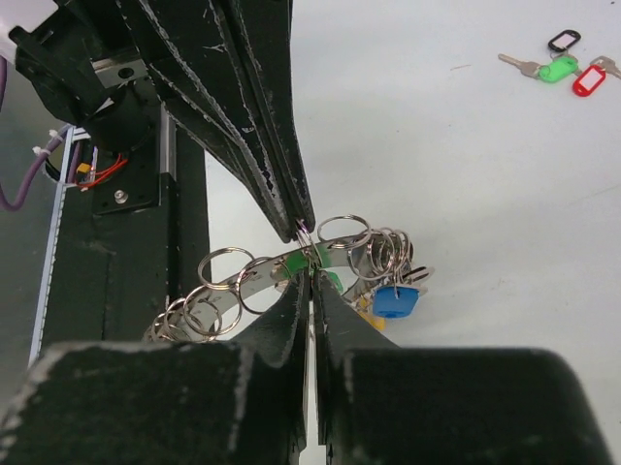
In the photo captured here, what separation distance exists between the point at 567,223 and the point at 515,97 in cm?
16.1

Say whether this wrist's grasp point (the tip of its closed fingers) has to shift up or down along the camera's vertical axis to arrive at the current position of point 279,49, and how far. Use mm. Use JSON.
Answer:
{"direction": "up", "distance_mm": 72}

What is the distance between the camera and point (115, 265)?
372mm

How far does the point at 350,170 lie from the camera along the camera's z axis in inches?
15.66

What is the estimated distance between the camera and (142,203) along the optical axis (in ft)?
1.294

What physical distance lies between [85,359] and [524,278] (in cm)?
35.9

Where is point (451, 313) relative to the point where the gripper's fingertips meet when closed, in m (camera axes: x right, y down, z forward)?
(0.117, 0.050, 0.173)

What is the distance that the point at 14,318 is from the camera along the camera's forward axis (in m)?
0.362

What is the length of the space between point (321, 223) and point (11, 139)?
421 mm

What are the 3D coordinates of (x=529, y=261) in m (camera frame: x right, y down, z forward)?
(0.191, 0.023, 0.335)

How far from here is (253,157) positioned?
0.405 ft

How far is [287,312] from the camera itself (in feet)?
0.323

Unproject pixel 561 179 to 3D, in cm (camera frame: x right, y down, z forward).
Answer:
(24.1, -5.5, 36.8)

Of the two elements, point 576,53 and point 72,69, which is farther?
point 576,53

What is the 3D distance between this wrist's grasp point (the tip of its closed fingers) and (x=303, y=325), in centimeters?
5.8

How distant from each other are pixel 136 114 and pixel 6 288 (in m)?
0.220

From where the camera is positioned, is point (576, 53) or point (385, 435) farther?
point (576, 53)

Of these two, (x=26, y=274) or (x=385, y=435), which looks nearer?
(x=385, y=435)

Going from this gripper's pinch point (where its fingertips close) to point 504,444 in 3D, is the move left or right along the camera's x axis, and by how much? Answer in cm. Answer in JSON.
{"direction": "right", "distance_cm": 1.6}

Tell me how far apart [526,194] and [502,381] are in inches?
15.20

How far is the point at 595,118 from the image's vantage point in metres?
0.397

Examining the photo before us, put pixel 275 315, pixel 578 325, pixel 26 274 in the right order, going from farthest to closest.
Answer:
pixel 26 274
pixel 578 325
pixel 275 315

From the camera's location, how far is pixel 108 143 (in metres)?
0.405

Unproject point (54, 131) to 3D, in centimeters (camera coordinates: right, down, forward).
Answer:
(-31.8, -12.8, 45.8)

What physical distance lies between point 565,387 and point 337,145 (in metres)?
0.397

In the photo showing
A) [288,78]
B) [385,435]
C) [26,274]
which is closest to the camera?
[385,435]

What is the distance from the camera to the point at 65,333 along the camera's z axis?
1.138 ft
